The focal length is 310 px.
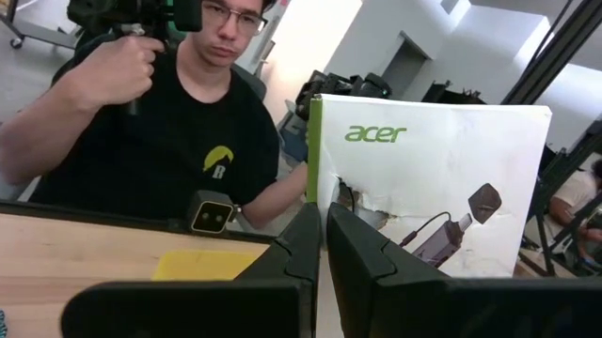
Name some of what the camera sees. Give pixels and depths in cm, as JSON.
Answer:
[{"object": "seated person", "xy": [161, 112], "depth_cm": 48.0}]

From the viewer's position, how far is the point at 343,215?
0.306 ft

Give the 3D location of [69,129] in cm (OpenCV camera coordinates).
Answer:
(-30.2, -5.1, 40.0)

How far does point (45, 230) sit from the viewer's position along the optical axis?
0.28 m

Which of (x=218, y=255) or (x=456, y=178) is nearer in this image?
(x=456, y=178)

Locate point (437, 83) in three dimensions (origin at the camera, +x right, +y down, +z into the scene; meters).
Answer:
(1.643, -1.006, 3.621)

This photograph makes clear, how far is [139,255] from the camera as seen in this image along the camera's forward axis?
311 millimetres

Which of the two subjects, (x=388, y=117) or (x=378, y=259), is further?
(x=388, y=117)

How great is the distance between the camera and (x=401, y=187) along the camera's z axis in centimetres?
11.7

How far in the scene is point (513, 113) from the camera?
0.376ft

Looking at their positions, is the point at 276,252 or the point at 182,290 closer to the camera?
the point at 182,290

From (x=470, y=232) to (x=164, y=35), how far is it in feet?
1.36

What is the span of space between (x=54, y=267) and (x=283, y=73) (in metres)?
3.33

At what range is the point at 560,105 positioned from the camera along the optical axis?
3171mm

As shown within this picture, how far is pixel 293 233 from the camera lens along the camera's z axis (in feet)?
0.26

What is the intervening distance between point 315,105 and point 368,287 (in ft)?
0.21

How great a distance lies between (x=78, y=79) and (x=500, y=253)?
1.446ft

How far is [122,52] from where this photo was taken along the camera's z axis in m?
0.36
